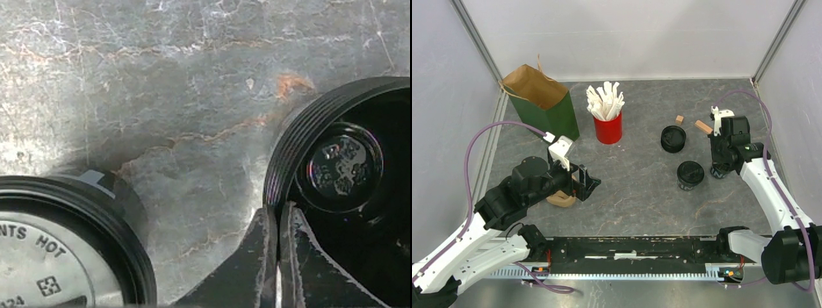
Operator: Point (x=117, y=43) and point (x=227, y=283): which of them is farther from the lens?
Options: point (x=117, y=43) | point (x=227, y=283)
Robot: point (x=117, y=43)
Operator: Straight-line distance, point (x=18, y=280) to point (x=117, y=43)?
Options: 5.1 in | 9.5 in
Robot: 5.1 in
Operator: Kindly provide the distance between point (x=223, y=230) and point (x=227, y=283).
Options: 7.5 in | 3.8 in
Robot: 7.5 in
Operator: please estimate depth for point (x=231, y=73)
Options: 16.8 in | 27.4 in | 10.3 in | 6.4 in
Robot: 10.3 in
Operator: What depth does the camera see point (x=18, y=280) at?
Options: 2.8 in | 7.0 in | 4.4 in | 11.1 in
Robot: 7.0 in
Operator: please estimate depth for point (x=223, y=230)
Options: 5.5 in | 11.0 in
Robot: 11.0 in
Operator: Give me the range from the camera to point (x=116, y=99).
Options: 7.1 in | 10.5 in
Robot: 10.5 in
